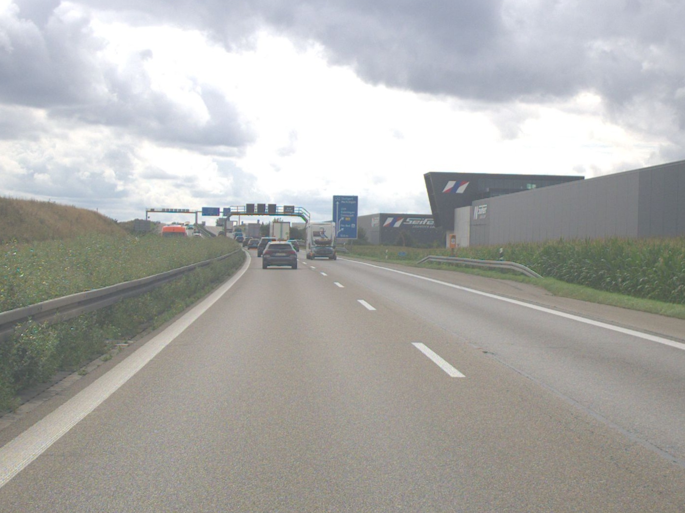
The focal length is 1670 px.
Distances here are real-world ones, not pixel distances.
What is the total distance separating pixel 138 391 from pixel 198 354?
17.6 ft

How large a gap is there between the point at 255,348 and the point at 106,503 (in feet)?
45.3

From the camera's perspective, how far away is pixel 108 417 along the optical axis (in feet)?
47.2

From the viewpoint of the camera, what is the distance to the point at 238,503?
9799 millimetres

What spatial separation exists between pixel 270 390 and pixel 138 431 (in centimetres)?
385

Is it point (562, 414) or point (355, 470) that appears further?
point (562, 414)

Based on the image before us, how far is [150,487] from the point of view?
10332 millimetres

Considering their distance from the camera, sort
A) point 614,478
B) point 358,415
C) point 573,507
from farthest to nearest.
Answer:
point 358,415, point 614,478, point 573,507

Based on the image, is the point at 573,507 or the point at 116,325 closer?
the point at 573,507

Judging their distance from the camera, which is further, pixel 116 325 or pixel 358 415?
pixel 116 325

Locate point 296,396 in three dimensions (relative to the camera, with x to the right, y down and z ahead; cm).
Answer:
(-46, 138, 1649)

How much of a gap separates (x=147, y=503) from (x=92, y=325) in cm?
1254

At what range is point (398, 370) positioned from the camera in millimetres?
19690

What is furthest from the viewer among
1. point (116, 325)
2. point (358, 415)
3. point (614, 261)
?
point (614, 261)

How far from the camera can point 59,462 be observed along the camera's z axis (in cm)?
1152

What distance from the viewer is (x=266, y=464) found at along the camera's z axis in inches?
451

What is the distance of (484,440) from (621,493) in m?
2.82

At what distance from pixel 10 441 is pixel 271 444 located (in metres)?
2.00

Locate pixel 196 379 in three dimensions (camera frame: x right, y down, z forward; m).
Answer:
(-1.61, 1.35, 18.39)

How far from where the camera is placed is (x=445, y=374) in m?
19.2

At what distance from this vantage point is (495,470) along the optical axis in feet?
37.1

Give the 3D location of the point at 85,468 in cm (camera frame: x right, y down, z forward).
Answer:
(-173, 142, 1126)

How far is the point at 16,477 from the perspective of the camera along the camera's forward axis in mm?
10787
